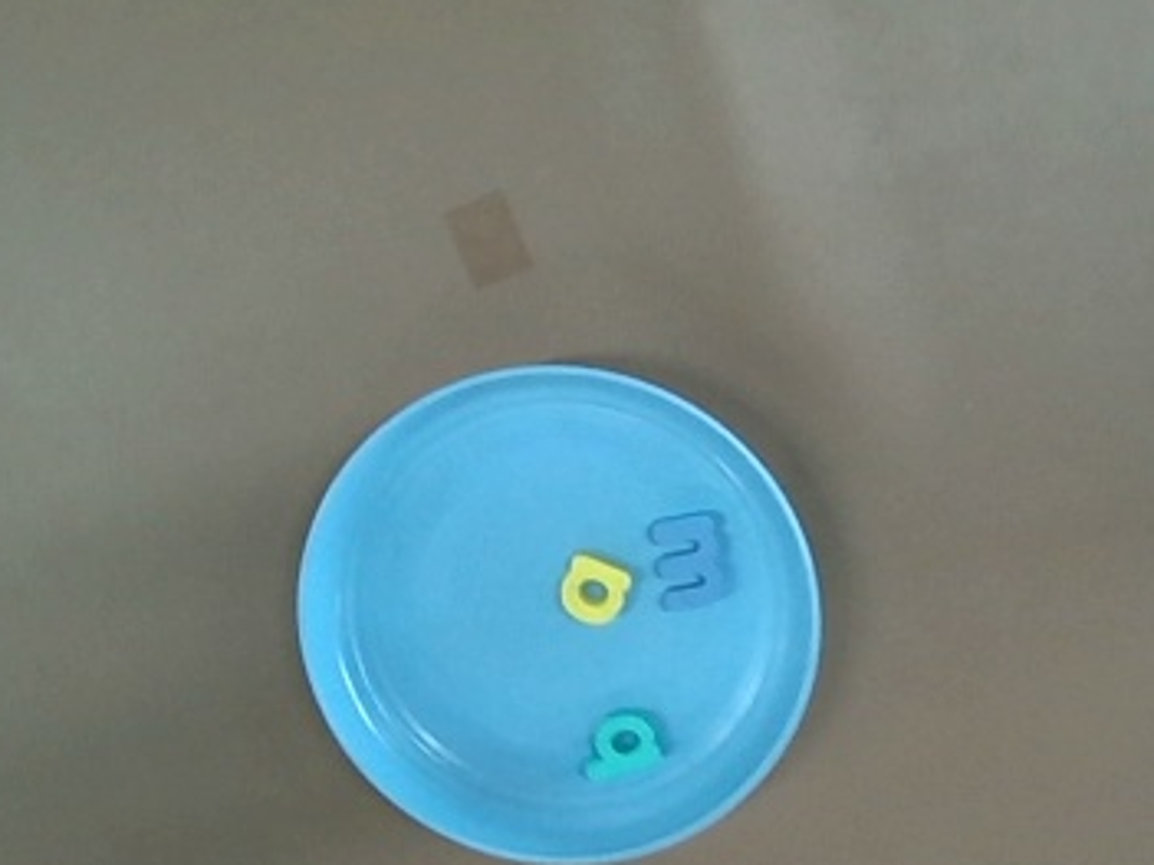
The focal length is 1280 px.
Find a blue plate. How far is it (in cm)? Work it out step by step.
Pixel: (557, 580)
Edges: (300, 615), (820, 615)
Apparent size = 820 - 300 = 520 px
Real size ~ 19.7 cm
Depth = focal length * real size / apparent size = 1280 * 19.7 / 520 = 48.5 cm
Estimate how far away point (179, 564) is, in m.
0.500
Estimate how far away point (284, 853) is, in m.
0.535
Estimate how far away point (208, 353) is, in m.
0.477
